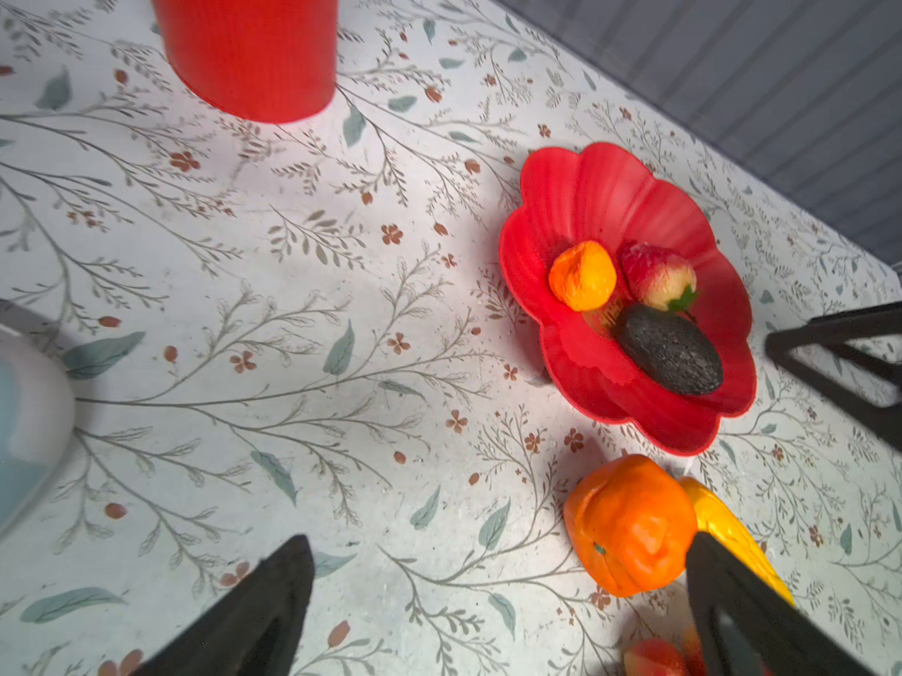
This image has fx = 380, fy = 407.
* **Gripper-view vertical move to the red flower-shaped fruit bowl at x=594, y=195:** up
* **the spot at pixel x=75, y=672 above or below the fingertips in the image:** below
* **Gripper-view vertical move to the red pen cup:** up
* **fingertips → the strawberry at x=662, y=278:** 29 centimeters
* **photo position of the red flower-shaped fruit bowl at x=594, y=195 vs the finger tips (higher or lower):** higher
